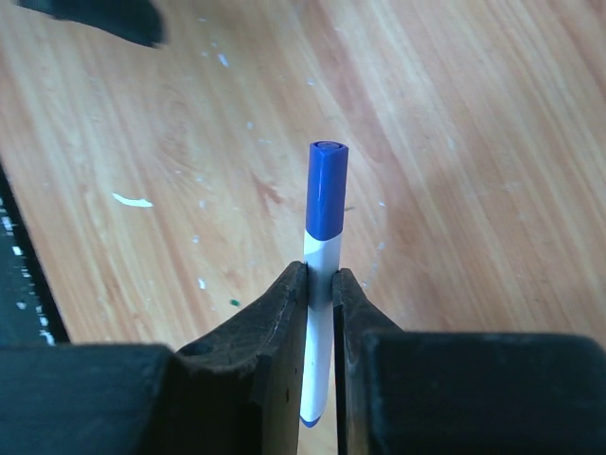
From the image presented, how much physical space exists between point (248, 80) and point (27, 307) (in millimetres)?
260

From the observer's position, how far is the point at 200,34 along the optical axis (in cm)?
22.6

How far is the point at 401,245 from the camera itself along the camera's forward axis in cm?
18.5

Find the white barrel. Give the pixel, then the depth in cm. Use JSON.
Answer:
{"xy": [318, 360], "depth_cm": 15.7}

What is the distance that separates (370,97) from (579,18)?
86 mm

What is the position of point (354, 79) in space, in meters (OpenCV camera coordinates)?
(0.024, -0.069, 0.187)

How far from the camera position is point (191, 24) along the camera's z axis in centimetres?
22.7

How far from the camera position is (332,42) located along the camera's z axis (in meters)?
0.190

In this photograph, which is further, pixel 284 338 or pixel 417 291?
pixel 417 291

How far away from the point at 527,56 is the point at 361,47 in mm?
71

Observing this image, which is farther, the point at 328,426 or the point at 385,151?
the point at 328,426

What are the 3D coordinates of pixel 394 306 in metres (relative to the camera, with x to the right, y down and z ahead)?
(0.043, 0.037, 0.190)

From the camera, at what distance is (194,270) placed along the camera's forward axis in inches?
9.69

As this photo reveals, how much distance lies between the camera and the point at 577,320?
0.154 m

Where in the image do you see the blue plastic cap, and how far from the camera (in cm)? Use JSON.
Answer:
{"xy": [327, 190], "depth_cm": 12.5}

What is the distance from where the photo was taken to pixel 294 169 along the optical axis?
0.207m

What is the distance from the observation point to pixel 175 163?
9.60 inches

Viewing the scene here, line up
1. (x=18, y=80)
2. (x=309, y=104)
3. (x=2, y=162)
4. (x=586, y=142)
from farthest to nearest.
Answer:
1. (x=2, y=162)
2. (x=18, y=80)
3. (x=309, y=104)
4. (x=586, y=142)

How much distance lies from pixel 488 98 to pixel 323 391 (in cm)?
13.8
